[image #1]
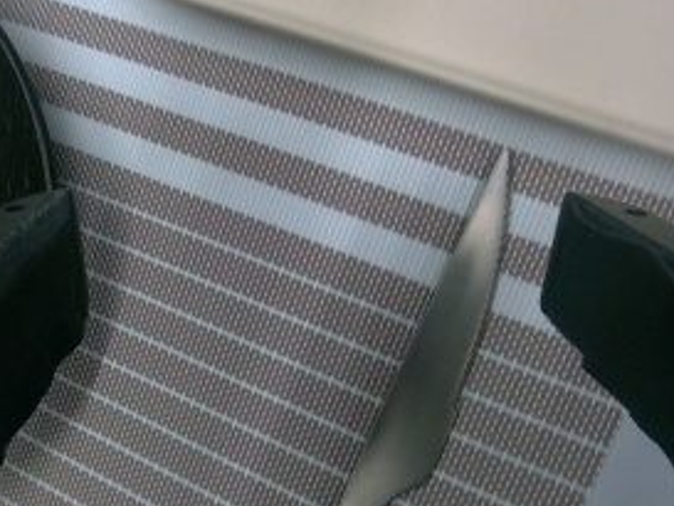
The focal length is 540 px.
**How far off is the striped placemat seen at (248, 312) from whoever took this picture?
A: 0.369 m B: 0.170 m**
B

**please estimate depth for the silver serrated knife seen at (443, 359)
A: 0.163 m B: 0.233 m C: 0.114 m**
A

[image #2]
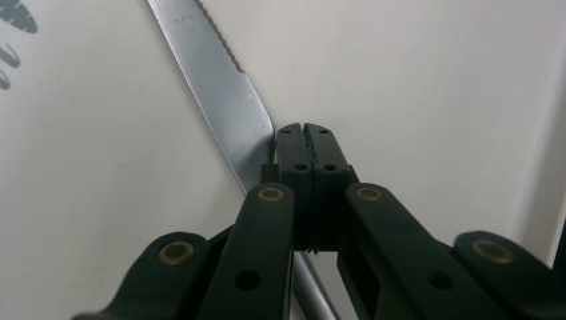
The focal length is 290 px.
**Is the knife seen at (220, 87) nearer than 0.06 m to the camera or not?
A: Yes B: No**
B

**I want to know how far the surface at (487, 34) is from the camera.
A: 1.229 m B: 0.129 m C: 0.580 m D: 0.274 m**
B

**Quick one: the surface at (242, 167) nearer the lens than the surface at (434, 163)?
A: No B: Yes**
B

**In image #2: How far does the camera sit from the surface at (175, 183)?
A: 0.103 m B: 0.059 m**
A

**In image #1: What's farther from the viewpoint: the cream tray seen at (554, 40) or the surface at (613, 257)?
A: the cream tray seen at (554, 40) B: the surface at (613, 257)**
A

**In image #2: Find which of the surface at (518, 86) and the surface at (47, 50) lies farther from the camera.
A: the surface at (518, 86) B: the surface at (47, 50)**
A

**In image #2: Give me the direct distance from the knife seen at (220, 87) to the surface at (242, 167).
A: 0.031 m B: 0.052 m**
A

